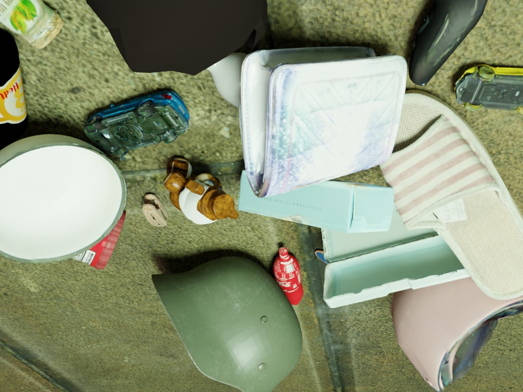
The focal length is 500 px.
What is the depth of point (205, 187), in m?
0.561
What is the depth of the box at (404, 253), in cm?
65.7
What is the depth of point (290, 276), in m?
0.775
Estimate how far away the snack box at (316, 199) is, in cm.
56.6
